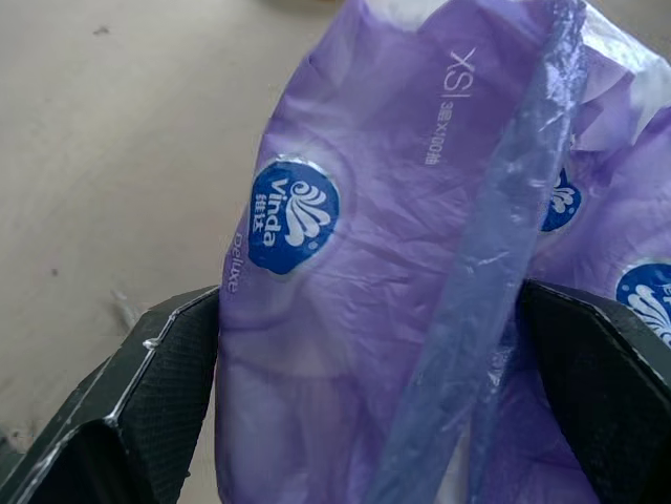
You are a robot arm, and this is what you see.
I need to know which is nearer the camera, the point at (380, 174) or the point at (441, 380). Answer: The point at (441, 380)
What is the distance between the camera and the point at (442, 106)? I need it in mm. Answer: 95 mm
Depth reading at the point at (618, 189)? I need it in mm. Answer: 104 mm
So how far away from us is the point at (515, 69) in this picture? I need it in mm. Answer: 88 mm
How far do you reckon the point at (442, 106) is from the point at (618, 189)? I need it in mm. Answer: 51 mm
